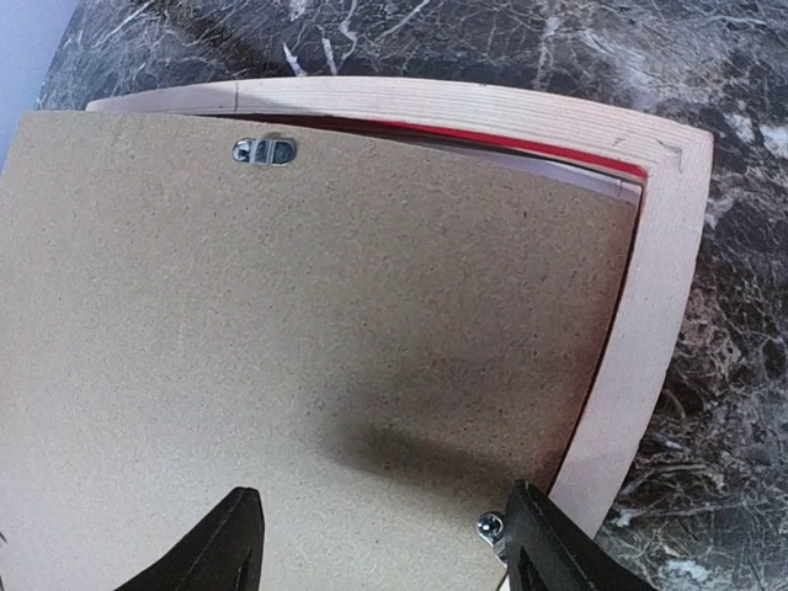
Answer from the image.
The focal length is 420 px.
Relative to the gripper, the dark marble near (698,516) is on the right.
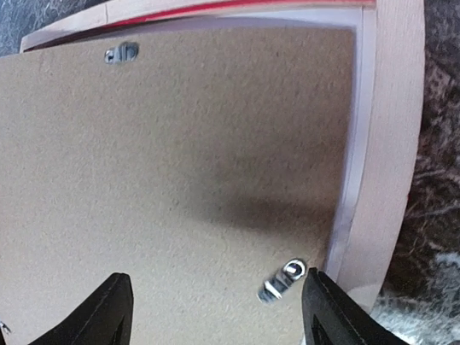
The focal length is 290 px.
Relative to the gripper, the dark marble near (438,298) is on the right.
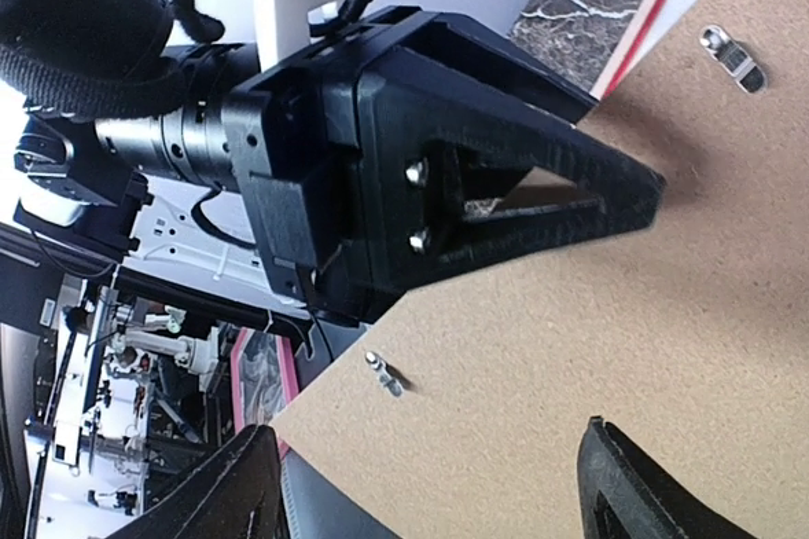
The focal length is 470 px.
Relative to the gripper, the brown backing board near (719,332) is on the right.
